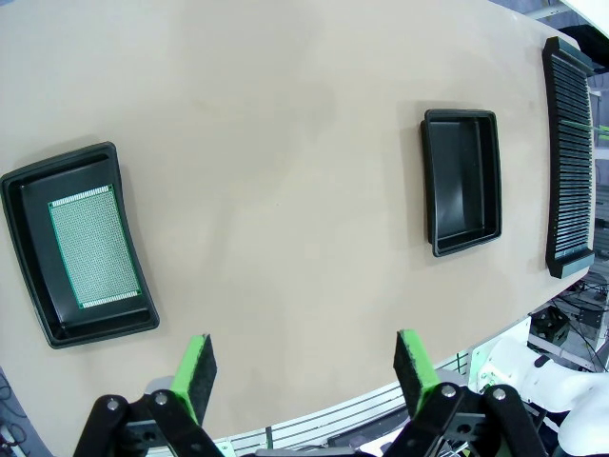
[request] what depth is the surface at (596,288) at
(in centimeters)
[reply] 175.1 centimeters
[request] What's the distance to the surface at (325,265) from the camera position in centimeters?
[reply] 40.8 centimeters
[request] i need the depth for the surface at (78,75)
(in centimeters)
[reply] 27.5 centimeters
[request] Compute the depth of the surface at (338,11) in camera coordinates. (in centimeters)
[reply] 35.7 centimeters
